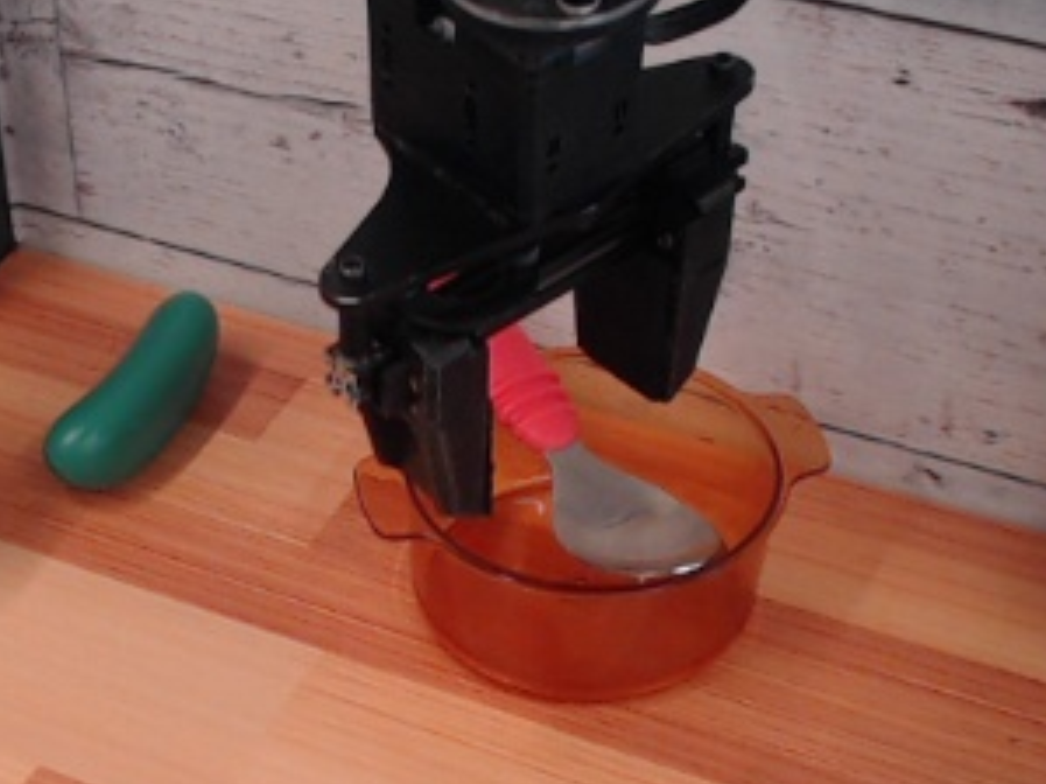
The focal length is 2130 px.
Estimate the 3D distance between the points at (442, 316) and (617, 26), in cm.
6.3
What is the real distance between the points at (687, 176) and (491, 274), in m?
0.046
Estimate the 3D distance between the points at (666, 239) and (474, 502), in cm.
6.4
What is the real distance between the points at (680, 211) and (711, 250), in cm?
1.3
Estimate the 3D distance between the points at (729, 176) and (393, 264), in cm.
7.9
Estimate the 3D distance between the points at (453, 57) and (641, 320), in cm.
8.6
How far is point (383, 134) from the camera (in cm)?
40.8
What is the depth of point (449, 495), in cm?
42.1
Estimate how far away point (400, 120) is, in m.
0.403
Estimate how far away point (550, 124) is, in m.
0.374
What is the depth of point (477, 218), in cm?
39.0
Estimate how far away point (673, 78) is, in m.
0.415
